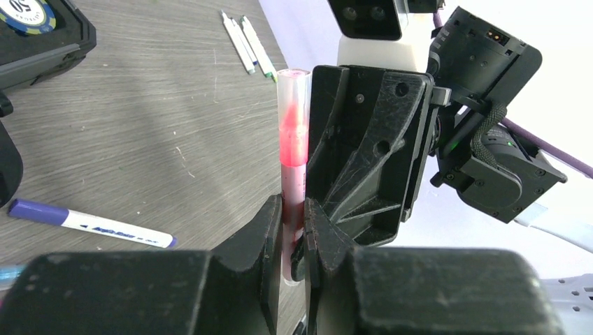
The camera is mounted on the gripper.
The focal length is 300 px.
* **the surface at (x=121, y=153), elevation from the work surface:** 0 mm
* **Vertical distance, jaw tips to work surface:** 181 mm
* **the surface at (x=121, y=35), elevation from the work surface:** 0 mm
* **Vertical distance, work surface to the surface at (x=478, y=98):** 280 mm
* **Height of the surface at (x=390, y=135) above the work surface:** 230 mm
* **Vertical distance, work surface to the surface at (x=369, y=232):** 194 mm
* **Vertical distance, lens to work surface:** 261 mm
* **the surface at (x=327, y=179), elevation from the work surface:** 183 mm
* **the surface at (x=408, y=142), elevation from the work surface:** 236 mm
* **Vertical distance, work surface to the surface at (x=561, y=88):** 424 mm
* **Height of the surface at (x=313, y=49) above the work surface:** 60 mm
